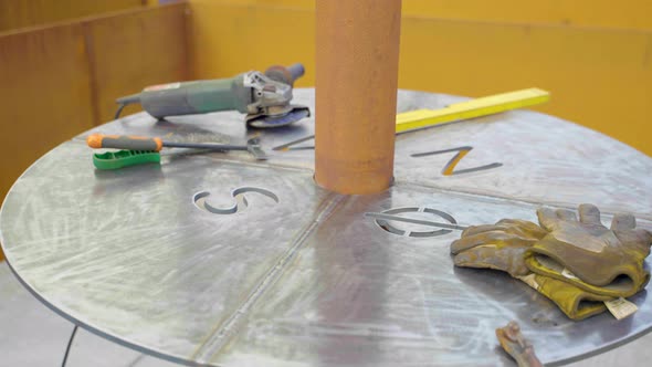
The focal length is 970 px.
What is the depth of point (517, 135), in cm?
159.3
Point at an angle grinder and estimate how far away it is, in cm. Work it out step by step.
Position in the image: (229, 96)
Edge pixels: (116, 101), (306, 107)
Span in pixels = √((306 − 116)² + (107 − 101)²) = 190 px
True span ≈ 31.7 cm
Depth = focal length × true span / span in pixels = 970 × 31.7 / 190 = 161.8 cm
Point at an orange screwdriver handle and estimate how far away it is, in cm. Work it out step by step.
Position in the image: (124, 142)
Edge pixels: (86, 139), (161, 144)
Span in pixels = √((161 − 86)² + (144 − 139)²) = 75 px
True span ≈ 11.2 cm
Depth = focal length × true span / span in pixels = 970 × 11.2 / 75 = 144.9 cm
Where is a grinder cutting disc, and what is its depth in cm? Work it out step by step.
Position in the image: (279, 118)
Edge pixels: (246, 124), (309, 112)
Span in pixels = √((309 − 246)² + (124 − 112)²) = 64 px
True span ≈ 10.7 cm
Depth = focal length × true span / span in pixels = 970 × 10.7 / 64 = 162.2 cm
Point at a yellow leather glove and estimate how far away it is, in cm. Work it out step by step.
Position in the image: (512, 261)
Edge pixels: (464, 230), (603, 311)
Span in pixels = √((603 − 464)² + (311 − 230)²) = 161 px
True span ≈ 19.6 cm
Depth = focal length × true span / span in pixels = 970 × 19.6 / 161 = 118.1 cm
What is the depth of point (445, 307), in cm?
112.9
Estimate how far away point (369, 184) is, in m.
1.379
